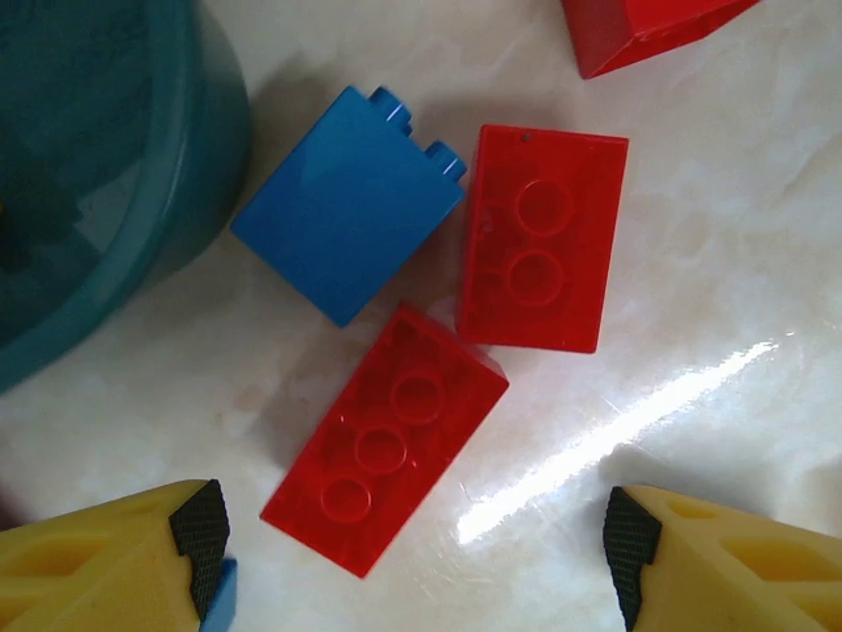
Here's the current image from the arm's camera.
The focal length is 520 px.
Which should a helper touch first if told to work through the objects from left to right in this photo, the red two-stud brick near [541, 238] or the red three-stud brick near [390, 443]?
the red three-stud brick
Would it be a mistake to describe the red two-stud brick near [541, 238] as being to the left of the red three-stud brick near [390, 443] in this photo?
yes
